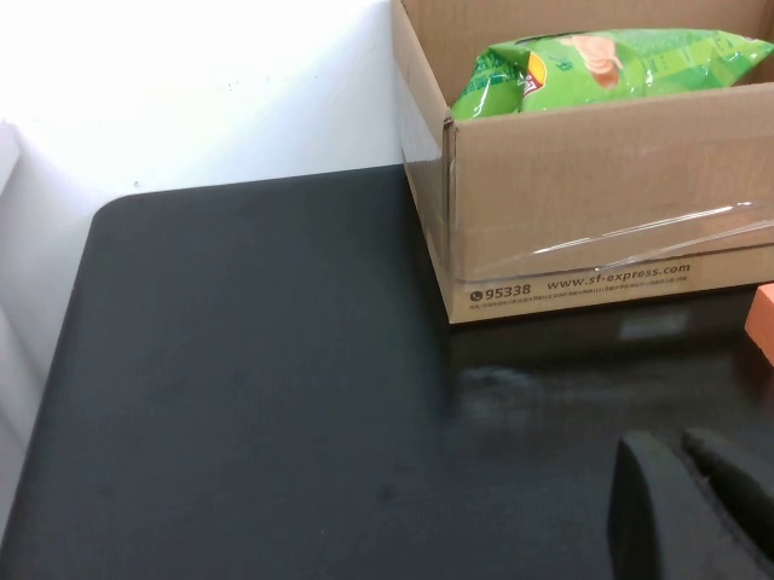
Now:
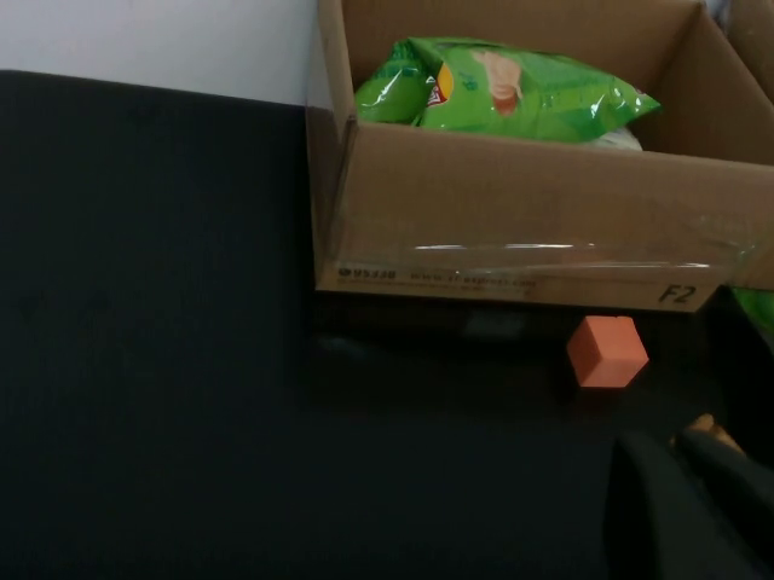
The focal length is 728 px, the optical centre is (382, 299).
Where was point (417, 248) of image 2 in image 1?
[547, 250]
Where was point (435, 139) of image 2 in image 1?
[540, 119]
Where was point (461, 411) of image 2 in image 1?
[640, 415]
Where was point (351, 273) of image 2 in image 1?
[483, 296]
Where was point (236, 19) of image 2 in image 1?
[321, 94]
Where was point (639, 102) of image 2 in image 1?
[752, 48]
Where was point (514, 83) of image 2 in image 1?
[611, 56]
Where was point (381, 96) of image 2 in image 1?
[475, 110]
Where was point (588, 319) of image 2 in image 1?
[763, 289]
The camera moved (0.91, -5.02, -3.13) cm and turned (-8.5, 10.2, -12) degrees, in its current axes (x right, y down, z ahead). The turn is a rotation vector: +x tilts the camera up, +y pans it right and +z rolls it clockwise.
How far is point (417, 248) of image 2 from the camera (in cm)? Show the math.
In image 1: (547, 250)
Lens distortion: small
Without the rotation = (547, 250) rotated by (8.5, -10.2, 12) degrees = (435, 165)
Parallax in y = 165 - 248 = -83 px
Pixels from centre = 165 - 299 = -134 px
Depth = (focal length * move down - pixels from centre * move ahead) / parallax = (728 * (-5.02) - (-134) * (-3.13)) / (-83) = (-3654.56 - 419.42) / (-83) = -4073.98 / (-83) = 49.1 cm
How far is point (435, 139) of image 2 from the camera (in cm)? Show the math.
In image 1: (540, 119)
Lens distortion: small
Without the rotation = (540, 119) rotated by (8.5, -10.2, 12) degrees = (459, 31)
Parallax in y = 31 - 139 = -108 px
Pixels from centre = 31 - 299 = -268 px
Depth = (focal length * move down - pixels from centre * move ahead) / parallax = (728 * (-5.02) - (-268) * (-3.13)) / (-108) = (-3654.56 - 838.84) / (-108) = -4493.4 / (-108) = 41.6 cm
